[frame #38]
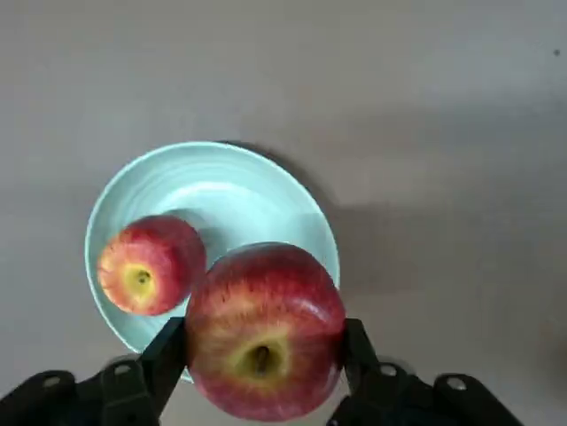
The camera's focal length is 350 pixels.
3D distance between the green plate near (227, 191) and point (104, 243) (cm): 11
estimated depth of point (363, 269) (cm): 28
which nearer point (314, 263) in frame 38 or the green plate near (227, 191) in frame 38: point (314, 263) in frame 38
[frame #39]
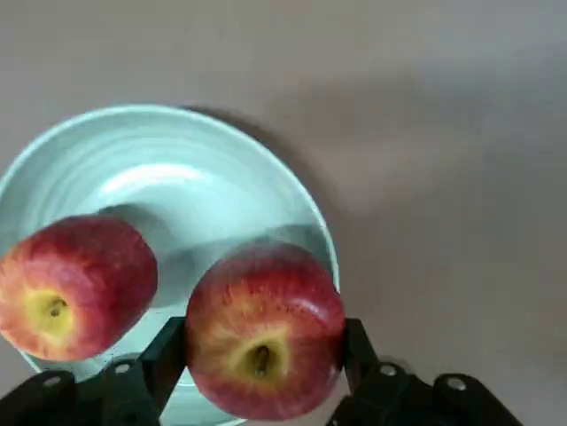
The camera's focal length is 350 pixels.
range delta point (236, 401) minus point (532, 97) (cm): -4
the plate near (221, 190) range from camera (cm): 19
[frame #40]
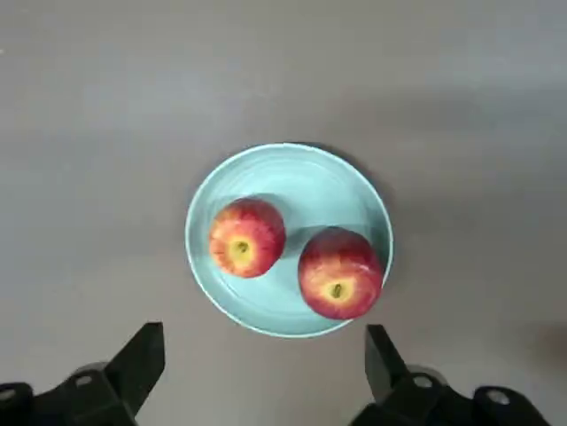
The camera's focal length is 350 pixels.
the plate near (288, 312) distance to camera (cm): 36
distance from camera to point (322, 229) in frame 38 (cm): 25
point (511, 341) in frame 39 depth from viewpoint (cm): 22
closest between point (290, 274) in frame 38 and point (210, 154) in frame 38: point (290, 274) in frame 38
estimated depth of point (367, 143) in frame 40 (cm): 32
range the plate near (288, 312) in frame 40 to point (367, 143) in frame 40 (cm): 19
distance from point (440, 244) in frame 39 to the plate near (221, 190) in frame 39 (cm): 13
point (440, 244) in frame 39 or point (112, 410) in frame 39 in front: point (112, 410) in frame 39
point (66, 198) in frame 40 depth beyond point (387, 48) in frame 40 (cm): 8
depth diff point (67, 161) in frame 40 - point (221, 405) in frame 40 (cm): -7
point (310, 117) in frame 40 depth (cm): 32
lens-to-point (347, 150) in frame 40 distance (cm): 32
